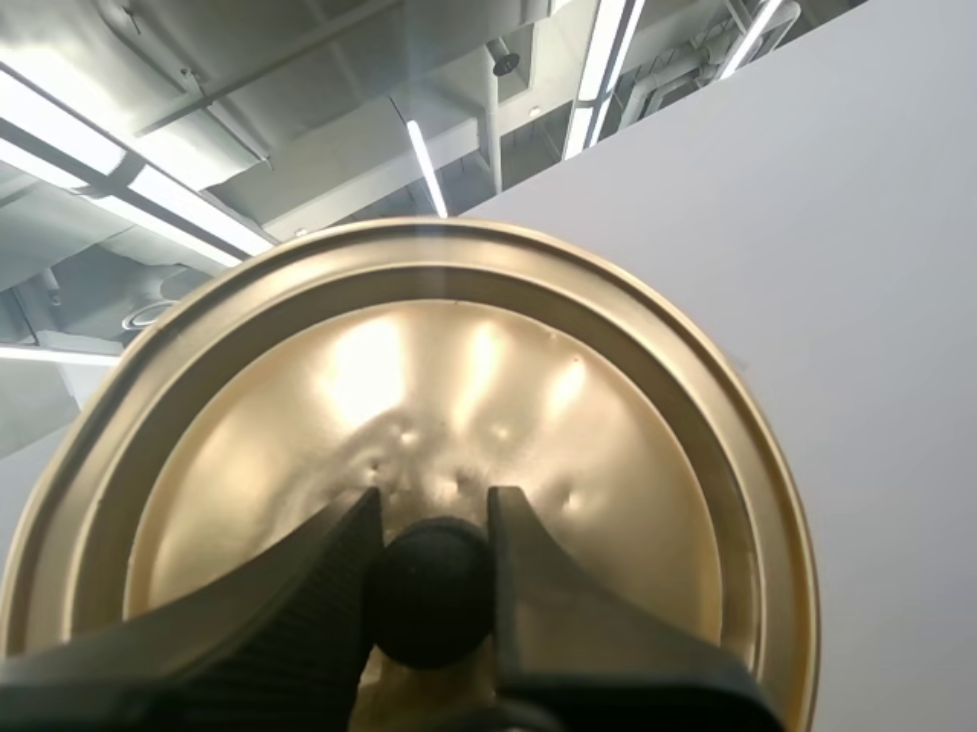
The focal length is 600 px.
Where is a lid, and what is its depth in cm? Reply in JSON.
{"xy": [504, 383], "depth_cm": 14.3}
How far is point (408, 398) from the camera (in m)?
0.14
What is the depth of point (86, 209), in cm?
213.3
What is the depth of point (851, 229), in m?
0.37
